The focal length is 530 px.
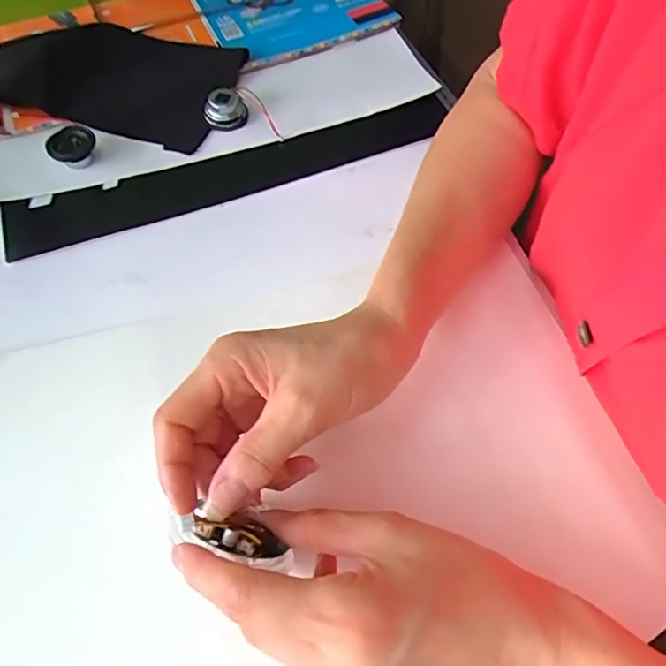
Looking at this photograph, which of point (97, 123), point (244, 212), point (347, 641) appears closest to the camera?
point (347, 641)

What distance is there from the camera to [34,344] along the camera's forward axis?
1.128 ft

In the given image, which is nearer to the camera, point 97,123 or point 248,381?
point 248,381

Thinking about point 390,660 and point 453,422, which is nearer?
point 390,660

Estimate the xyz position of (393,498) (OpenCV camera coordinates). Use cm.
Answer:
(3.3, 9.0, 29.0)

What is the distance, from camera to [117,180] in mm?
416

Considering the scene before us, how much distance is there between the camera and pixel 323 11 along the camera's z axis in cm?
51.6

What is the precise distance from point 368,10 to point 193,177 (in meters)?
0.25

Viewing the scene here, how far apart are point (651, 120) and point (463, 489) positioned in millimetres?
194

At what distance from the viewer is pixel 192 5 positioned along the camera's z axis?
0.52 metres

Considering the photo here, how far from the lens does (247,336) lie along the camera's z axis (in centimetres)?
25.2

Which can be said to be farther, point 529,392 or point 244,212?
point 244,212

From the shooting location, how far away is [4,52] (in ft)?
1.62

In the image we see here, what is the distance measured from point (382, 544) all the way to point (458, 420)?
109 mm

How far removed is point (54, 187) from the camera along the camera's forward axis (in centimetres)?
41.6

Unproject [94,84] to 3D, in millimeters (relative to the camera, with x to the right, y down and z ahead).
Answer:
(-200, -208, 446)

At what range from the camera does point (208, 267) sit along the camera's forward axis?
38.1 cm

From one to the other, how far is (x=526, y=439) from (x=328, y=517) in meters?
0.13

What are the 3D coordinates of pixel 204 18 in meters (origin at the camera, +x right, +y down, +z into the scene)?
(-0.127, -0.310, 0.525)

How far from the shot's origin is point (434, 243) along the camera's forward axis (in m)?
0.30

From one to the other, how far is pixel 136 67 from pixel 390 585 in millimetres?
446

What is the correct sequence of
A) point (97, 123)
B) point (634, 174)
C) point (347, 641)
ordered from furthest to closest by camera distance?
point (97, 123), point (634, 174), point (347, 641)

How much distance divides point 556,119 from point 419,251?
0.411 feet
